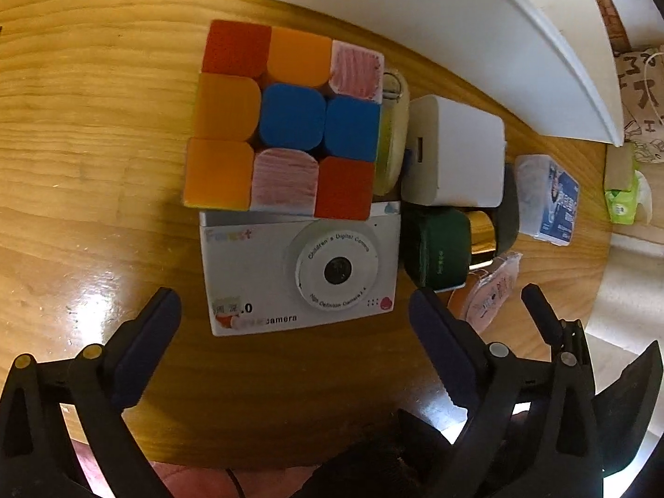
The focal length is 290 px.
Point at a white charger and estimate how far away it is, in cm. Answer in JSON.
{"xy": [455, 153], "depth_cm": 11.7}
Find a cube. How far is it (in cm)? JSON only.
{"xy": [282, 118], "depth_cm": 7.5}
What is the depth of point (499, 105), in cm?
15.8
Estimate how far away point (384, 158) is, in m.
0.096
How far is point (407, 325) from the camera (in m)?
0.162
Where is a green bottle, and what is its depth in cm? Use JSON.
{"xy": [436, 253], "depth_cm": 11.4}
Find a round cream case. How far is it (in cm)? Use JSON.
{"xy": [392, 141], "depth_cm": 9.3}
